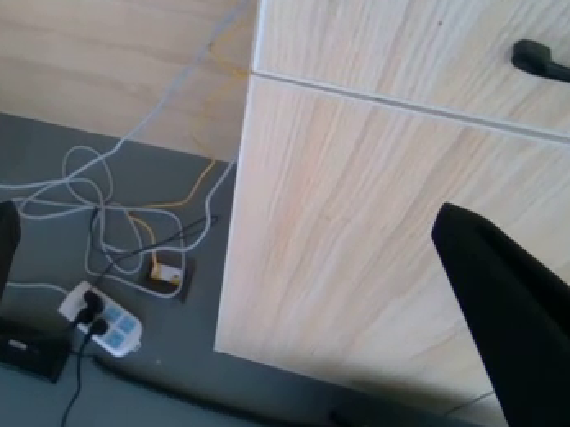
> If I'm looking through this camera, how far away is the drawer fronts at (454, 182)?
19.1 inches
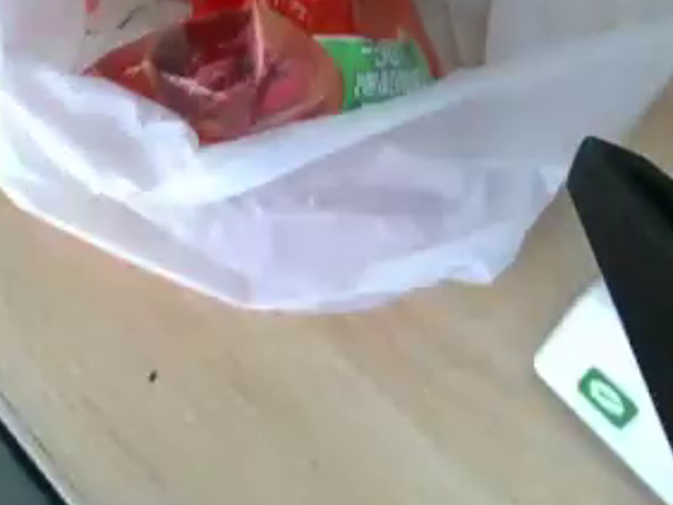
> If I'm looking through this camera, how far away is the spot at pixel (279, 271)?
10.8 inches
